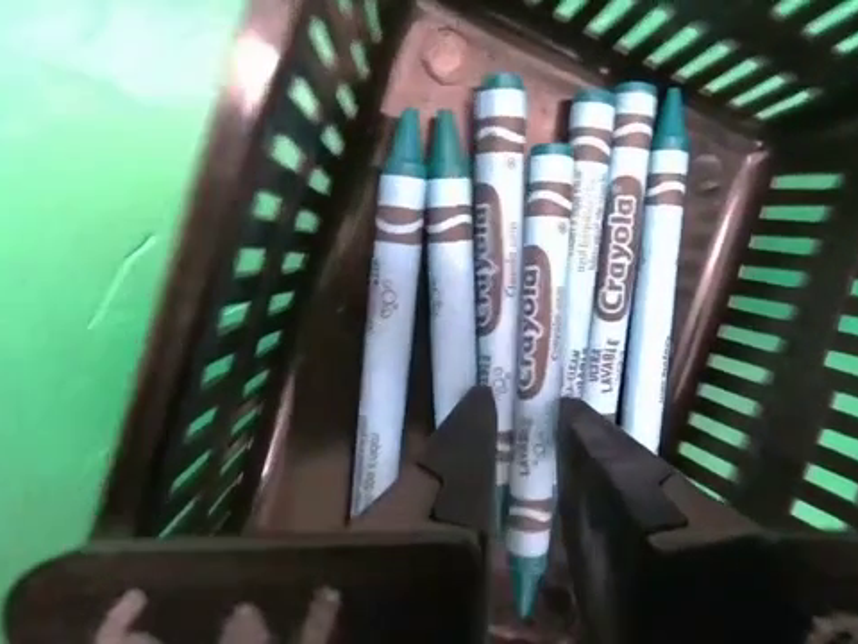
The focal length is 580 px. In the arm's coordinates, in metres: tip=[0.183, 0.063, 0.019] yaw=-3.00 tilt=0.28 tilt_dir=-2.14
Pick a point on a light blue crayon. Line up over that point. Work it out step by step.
Light blue crayon: at (519, 521)
Where the gripper would land: (509, 404)
Offset right in the image ≈ -0.002 m
Offset up in the image ≈ -0.019 m
Image right, in the arm's axes = (cos(yaw), sin(yaw)) = (cos(-3.00), sin(-3.00)) = (-0.990, -0.141)
Image up, in the arm's axes = (-sin(yaw), cos(yaw)) = (0.141, -0.990)
Move = offset right · image right + offset up · image up = -0.002 · (-0.990, -0.141) + (-0.019) · (0.141, -0.990) = (-0.001, 0.019) m
New position = tip + move = (0.183, 0.063) + (-0.001, 0.019) = (0.182, 0.082) m
Length of the move = √((-0.001)² + 0.019²) = 0.019 m
Lined up before the move (within 0.02 m)? 0.019 < 0.02, so yes
